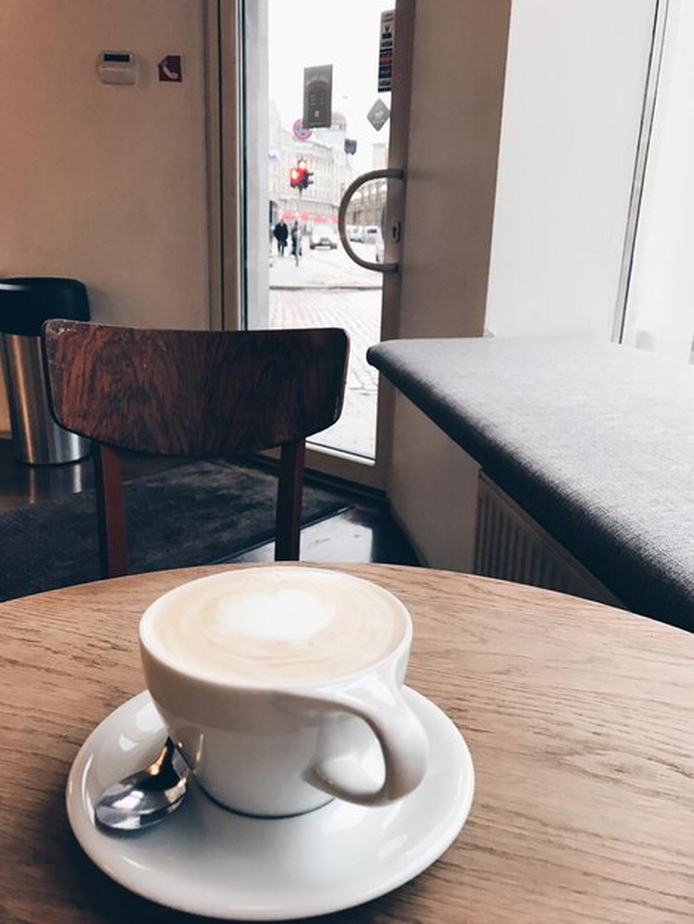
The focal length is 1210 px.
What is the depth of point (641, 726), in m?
0.542
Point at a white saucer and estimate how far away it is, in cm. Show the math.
Position in the image: (268, 849)
Edges: (73, 828), (454, 834)
Apparent size = sqrt((454 - 73)^2 + (834 - 828)^2) = 381 px
Actual size: about 14.0 cm
Depth = focal length * actual size / apparent size = 1210 * 14.0 / 381 = 44.5 cm
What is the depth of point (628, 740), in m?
0.532
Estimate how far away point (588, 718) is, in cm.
54.8
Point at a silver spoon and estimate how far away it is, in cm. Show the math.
Position in the image: (145, 793)
Edges: (101, 824), (185, 762)
Apparent size = sqrt((185 - 101)^2 + (824 - 762)^2) = 104 px
Actual size: about 4.0 cm
Depth = focal length * actual size / apparent size = 1210 * 4.0 / 104 = 46.5 cm
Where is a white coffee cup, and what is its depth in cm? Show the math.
Position in the image: (285, 687)
Edges: (146, 613), (424, 763)
Apparent size = sqrt((424 - 146)^2 + (763 - 613)^2) = 316 px
Actual size: about 11.7 cm
Depth = focal length * actual size / apparent size = 1210 * 11.7 / 316 = 44.8 cm
